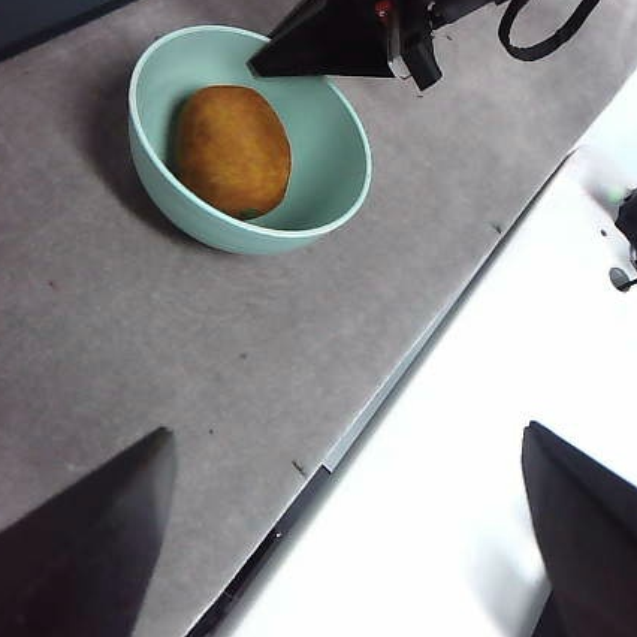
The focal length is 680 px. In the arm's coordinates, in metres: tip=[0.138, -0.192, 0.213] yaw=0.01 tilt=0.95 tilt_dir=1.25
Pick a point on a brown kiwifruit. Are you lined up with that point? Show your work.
Brown kiwifruit: pixel (231, 148)
Where the gripper would land if lowered straight down: (156, 573)
Gap right in the picture ≈ 0.000 m
Gap up in the picture ≈ 0.177 m
Picture right, in the arm's axes = (cos(yaw), sin(yaw)) = (cos(0.01), sin(0.01)) = (1.000, 0.010)
Picture up, in the arm's axes = (-sin(yaw), cos(yaw)) = (-0.010, 1.000)
Move = gap right * picture right + gap up * picture up = 0.000 * (1.000, 0.010) + 0.177 * (-0.010, 1.000) = (-0.002, 0.177) m
Goal = tip + move = (0.138, -0.192) + (-0.002, 0.177) = (0.136, -0.015) m
Length of the move = sqrt((-0.002)^2 + 0.177^2) = 0.177 m
Lined up (within 0.02 m)? 0.177 >= 0.02, so no
